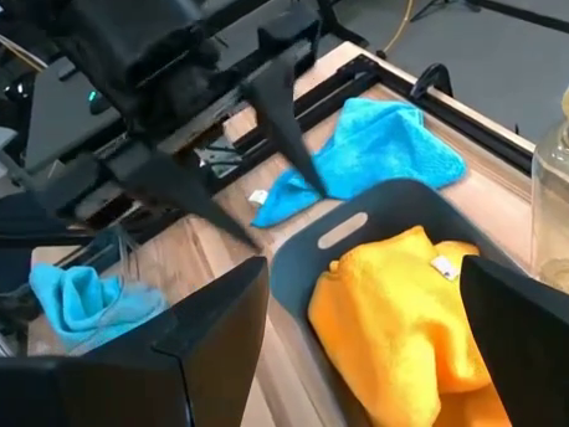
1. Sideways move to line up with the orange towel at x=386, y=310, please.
0.034 metres to the right.
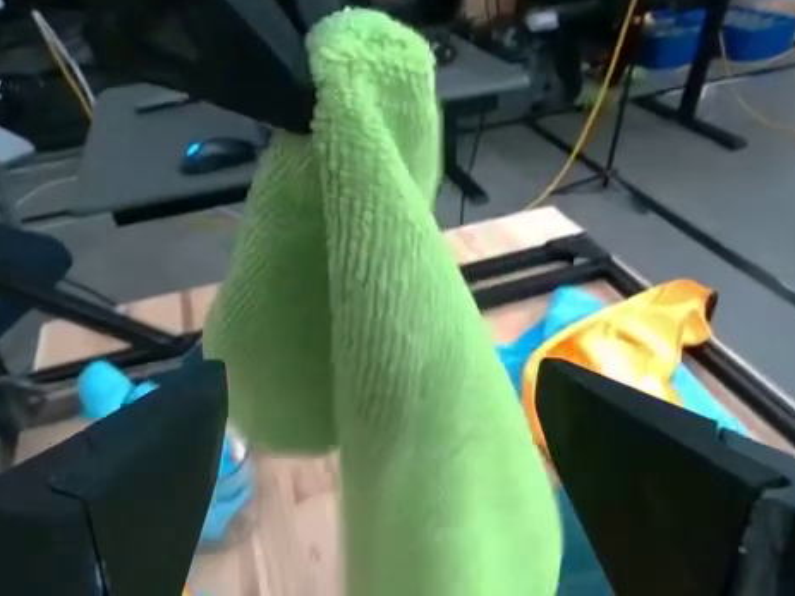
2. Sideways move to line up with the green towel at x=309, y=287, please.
0.017 metres to the left.
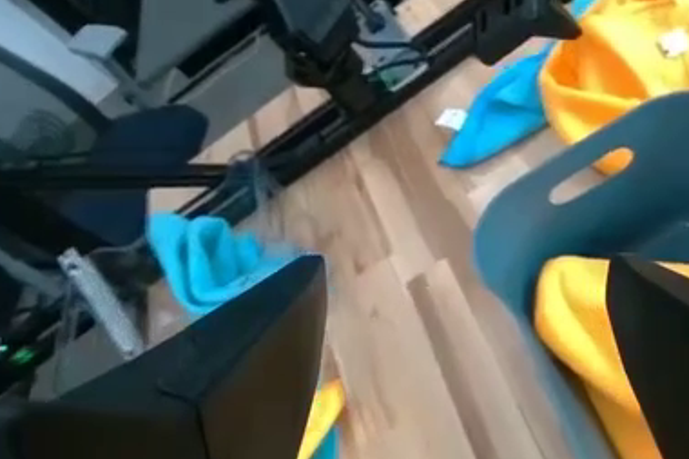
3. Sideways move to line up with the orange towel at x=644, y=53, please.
0.178 metres to the right.
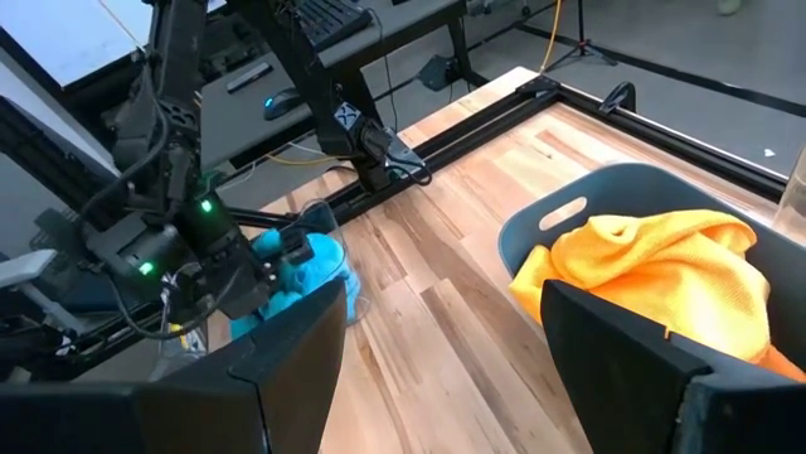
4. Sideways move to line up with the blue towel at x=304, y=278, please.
0.144 metres to the left.
